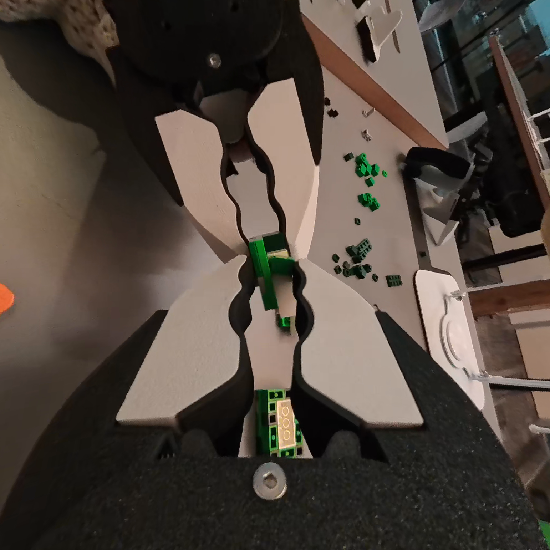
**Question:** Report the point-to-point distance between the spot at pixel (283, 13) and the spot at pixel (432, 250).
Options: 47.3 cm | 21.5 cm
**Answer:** 47.3 cm

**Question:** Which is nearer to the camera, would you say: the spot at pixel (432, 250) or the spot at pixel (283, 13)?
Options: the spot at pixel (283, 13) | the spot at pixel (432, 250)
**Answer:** the spot at pixel (283, 13)

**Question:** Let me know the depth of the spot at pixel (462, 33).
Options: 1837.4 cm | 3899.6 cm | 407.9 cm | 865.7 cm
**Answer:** 407.9 cm

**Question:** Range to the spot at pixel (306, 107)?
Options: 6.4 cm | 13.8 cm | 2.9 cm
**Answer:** 13.8 cm

